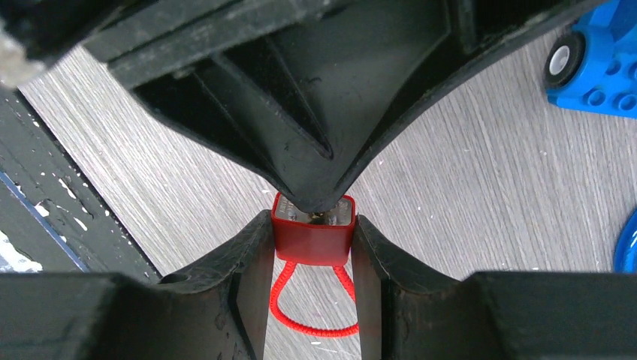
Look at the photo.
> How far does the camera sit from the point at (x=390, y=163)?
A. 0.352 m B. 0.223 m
B.
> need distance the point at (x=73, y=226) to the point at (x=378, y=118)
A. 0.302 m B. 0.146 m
A.
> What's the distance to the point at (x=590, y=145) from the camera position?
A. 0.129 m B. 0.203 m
B.
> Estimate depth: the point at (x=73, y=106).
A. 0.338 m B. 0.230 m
B.
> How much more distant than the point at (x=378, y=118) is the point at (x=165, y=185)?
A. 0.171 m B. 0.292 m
A.
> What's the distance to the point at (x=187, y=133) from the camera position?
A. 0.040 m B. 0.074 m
B.
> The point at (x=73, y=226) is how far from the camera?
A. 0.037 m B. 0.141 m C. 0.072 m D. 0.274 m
D.
